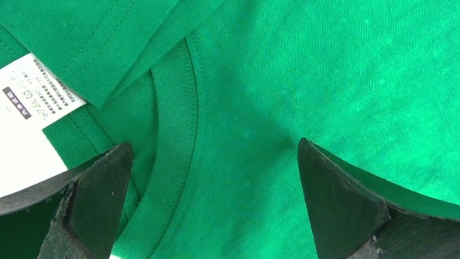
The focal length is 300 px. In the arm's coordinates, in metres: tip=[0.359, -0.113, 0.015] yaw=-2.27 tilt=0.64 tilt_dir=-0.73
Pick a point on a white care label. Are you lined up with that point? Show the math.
White care label: pixel (37, 98)
Where the gripper would land if lowered straight down: (213, 149)
Offset right in the image ≈ -0.081 m
Offset up in the image ≈ 0.027 m
Image right, in the arm's axes = (cos(yaw), sin(yaw)) = (cos(-2.27), sin(-2.27)) = (-0.644, -0.765)
Image up, in the arm's axes = (-sin(yaw), cos(yaw)) = (0.765, -0.644)
Move = offset right × image right + offset up × image up = -0.081 × (-0.644, -0.765) + 0.027 × (0.765, -0.644) = (0.073, 0.045) m
New position = tip + move = (0.359, -0.113) + (0.073, 0.045) = (0.432, -0.068) m
Length of the move = √(0.073² + 0.045²) = 0.086 m
Lined up (within 0.02 m)? 0.086 ≥ 0.02, so no
